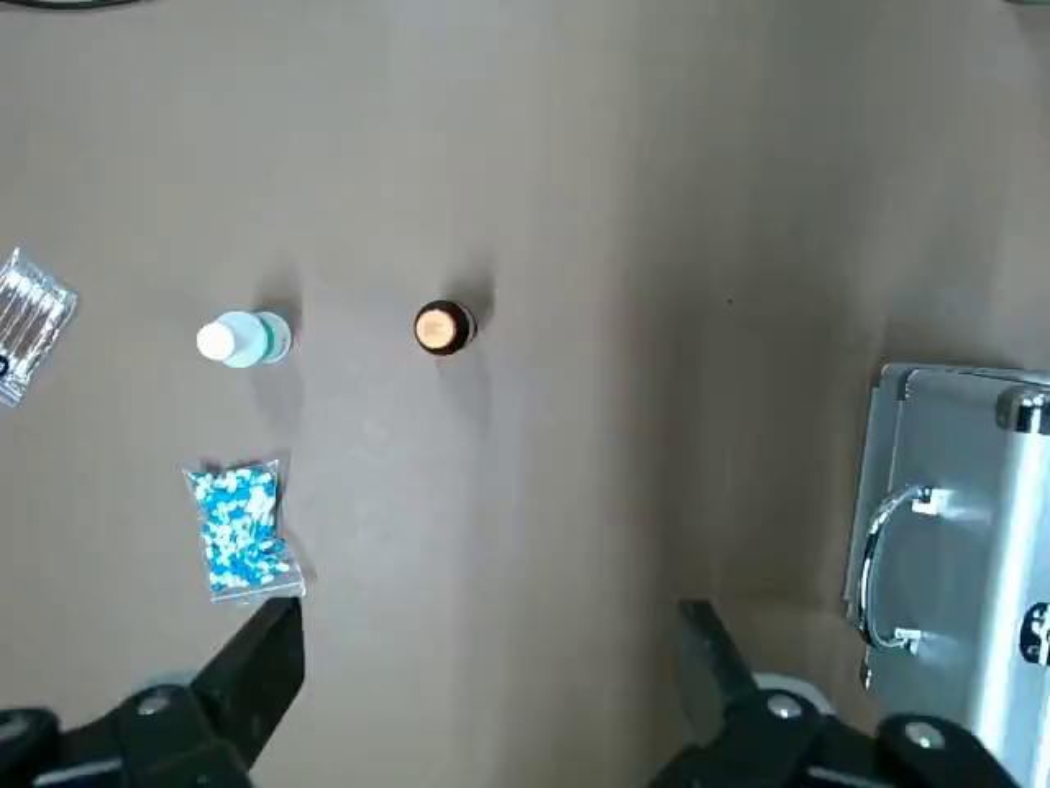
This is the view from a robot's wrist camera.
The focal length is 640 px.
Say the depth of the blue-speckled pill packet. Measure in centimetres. 60.4 cm
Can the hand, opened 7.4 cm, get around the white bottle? yes
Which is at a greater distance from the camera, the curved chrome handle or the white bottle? the white bottle
